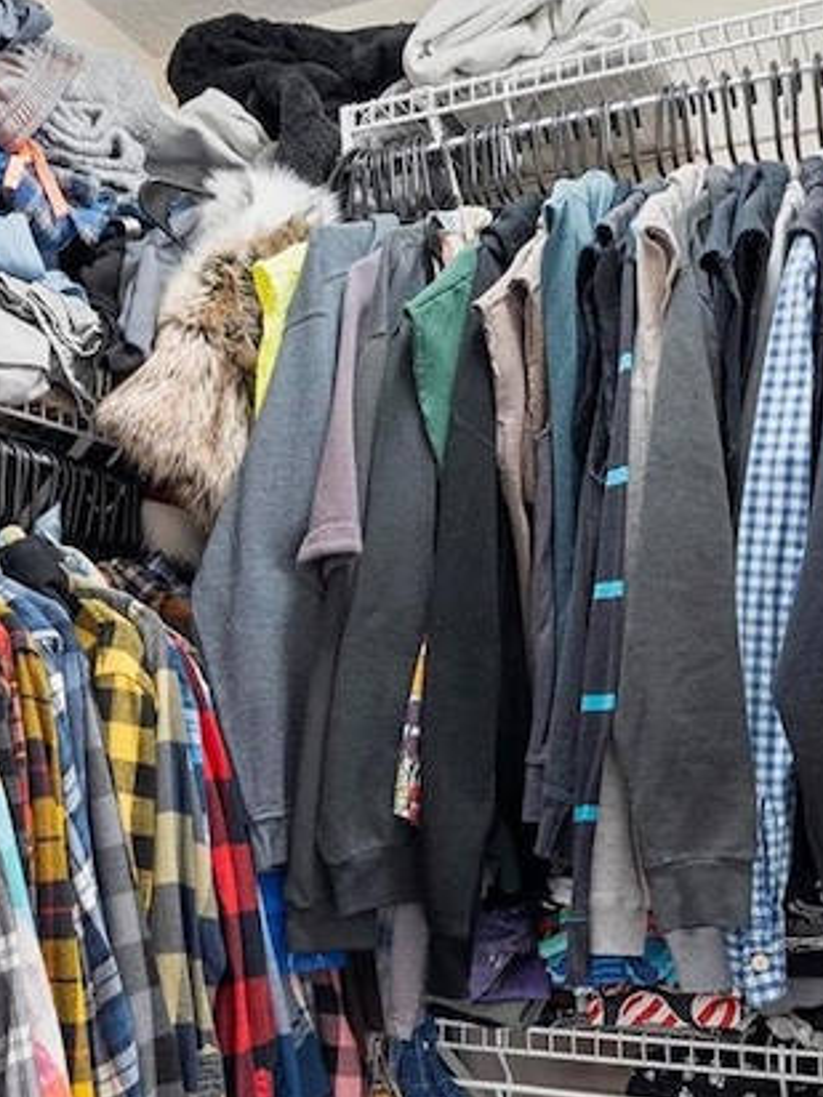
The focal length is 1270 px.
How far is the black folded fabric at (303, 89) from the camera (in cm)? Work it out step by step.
Edges: (165, 74), (404, 74)
True size ≈ 32.4 cm
Size in pixels = 404 - 165 = 239 px
Depth = focal length · true size / size in pixels = 1270 · 32.4 / 239 = 172.2 cm
